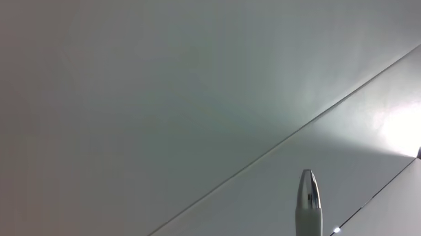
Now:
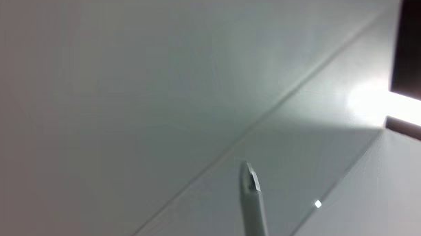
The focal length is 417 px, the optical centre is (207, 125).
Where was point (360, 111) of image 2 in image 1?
[396, 136]
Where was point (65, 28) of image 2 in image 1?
[126, 13]
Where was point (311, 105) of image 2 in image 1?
[348, 124]
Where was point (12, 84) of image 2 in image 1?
[68, 61]
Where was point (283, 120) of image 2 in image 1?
[319, 134]
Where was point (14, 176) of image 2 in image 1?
[57, 153]
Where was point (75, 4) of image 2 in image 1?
out of view
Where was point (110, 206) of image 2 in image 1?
[141, 196]
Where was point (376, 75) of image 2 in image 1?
[416, 102]
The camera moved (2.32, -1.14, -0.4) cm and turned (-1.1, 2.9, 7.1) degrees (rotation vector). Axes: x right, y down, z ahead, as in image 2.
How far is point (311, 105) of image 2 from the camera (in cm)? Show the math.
Match in image 1: (348, 124)
Lens distortion: small
Corrected for the turn = (348, 124) rotated by (1.1, -2.9, -7.1) degrees = (323, 100)
Shift in x = 323 - 311 = 12 px
Pixels from centre = 323 - 207 = 116 px
Depth = (focal length * move right - pixels from centre * move ahead) / shift = (417 * 2.32 - 116 * (-0.4)) / 12 = (967.44 - (-46.4)) / 12 = 1013.84 / 12 = 84.5 cm
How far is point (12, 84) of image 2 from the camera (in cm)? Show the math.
Match in image 1: (68, 61)
Lens distortion: small
Corrected for the turn = (68, 61) rotated by (1.1, -2.9, -7.1) degrees = (36, 71)
Shift in x = 36 - 12 = 24 px
Pixels from centre = 36 - 207 = -171 px
Depth = (focal length * move right - pixels from centre * move ahead) / shift = (417 * 2.32 - (-171) * (-0.4)) / 24 = (967.44 - 68.4) / 24 = 899.04 / 24 = 37.5 cm
